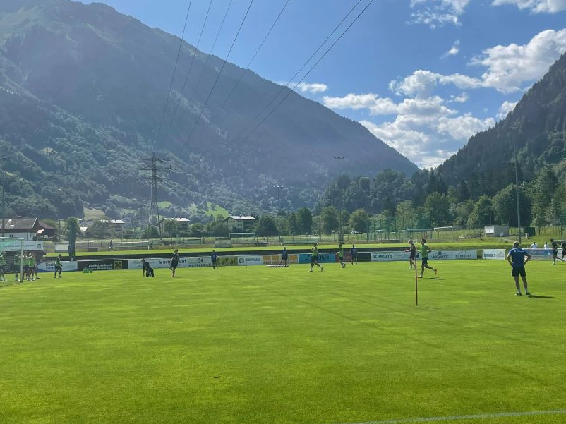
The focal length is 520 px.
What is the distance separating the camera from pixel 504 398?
25.8 feet

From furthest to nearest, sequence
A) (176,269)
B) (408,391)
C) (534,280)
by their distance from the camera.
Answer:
1. (176,269)
2. (534,280)
3. (408,391)

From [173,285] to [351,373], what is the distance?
77.8 ft

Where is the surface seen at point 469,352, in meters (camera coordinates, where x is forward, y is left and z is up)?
(10.84, -3.86, -2.91)

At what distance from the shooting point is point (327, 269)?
4545cm

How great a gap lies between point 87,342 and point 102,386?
441cm

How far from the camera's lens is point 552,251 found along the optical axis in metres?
46.5

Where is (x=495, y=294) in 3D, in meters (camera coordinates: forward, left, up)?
(21.37, -8.69, -3.38)

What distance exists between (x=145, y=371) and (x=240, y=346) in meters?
2.72

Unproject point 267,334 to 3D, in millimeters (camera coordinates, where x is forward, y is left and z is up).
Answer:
(13464, 411, -3153)

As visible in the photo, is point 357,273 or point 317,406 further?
point 357,273

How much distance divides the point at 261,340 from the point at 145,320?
5.50 metres

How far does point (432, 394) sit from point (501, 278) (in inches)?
946

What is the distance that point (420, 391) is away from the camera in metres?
8.24

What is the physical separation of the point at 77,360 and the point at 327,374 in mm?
5300

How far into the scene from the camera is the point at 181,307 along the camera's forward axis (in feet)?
64.9

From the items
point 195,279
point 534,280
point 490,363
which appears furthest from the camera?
point 195,279

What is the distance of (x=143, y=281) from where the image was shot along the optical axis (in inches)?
1438

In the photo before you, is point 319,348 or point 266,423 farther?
point 319,348

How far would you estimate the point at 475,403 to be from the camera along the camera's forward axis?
766 centimetres

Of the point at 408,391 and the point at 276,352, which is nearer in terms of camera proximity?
the point at 408,391

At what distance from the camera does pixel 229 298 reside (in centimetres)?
2257

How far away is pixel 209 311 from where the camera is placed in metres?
18.4
